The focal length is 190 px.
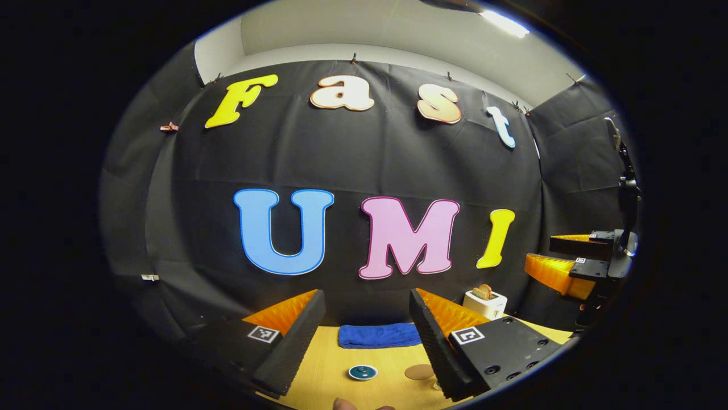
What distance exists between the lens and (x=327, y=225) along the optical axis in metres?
0.562

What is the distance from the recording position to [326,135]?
56.2 centimetres

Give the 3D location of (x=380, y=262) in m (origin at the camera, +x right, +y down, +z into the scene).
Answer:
(0.041, 0.202, 0.595)

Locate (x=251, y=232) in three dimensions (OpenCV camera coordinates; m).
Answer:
(-0.366, 0.082, 0.494)

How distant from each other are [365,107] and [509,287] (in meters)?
1.211

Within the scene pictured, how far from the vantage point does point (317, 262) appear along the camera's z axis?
0.551 m

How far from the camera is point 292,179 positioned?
1.766 ft

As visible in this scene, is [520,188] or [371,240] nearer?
[371,240]

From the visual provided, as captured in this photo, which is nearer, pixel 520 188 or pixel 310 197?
pixel 310 197

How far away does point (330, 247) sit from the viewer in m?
0.567

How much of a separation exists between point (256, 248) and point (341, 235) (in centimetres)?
28.8

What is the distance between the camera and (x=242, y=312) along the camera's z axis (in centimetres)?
54.0

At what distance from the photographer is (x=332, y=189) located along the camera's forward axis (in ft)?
1.840

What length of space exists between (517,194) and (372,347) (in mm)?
975

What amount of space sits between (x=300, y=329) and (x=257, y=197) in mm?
533

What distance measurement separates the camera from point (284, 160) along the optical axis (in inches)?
21.07

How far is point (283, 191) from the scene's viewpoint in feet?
1.742

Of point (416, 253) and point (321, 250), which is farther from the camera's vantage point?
point (416, 253)

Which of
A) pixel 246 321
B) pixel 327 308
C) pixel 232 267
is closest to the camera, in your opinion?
pixel 246 321

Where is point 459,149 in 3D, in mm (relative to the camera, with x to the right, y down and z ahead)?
(358, -266, 627)

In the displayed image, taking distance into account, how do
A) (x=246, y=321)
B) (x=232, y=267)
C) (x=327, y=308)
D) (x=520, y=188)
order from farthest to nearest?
(x=520, y=188), (x=327, y=308), (x=232, y=267), (x=246, y=321)

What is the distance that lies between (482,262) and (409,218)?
1.400ft

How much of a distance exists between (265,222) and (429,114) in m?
0.749
